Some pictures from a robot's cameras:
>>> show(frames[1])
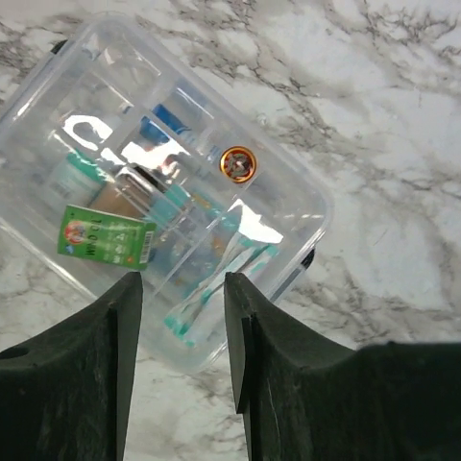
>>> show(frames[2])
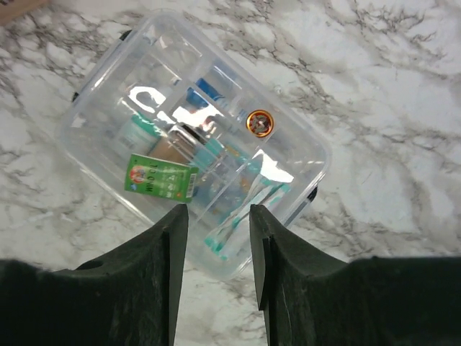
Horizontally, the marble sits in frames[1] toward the right.
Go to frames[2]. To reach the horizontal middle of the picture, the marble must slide left.
